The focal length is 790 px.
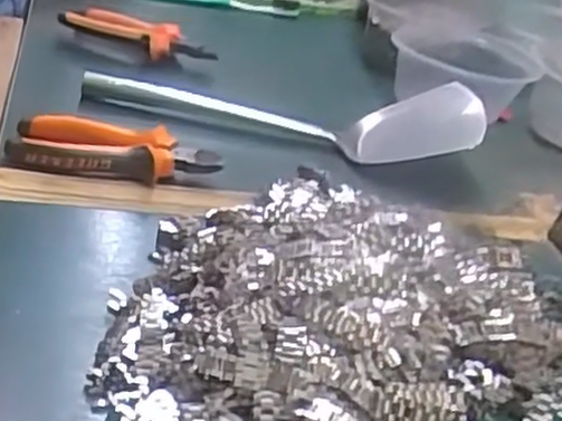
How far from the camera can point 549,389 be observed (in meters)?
0.472

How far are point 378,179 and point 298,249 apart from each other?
8.67 inches

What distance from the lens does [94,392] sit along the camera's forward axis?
384 millimetres

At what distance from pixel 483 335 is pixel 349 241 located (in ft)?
0.281

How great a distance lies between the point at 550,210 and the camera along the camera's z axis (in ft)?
2.157

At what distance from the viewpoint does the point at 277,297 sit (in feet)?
1.409

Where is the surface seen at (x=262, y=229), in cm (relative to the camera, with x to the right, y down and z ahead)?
(-1.5, 1.3, 51.1)

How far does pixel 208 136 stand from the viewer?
69.0 cm

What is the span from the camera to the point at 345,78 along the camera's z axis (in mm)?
910

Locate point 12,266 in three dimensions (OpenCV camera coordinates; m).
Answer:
(-0.166, 0.034, 0.471)

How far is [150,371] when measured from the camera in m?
0.391

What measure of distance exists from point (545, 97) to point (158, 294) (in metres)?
0.463

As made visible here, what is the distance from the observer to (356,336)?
1.348 feet

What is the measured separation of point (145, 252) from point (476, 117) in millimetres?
263

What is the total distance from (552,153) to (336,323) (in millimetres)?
418

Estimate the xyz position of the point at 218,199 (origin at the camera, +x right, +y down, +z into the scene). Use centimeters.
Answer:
(-4.6, -0.7, 56.1)

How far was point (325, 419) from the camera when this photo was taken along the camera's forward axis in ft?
1.216
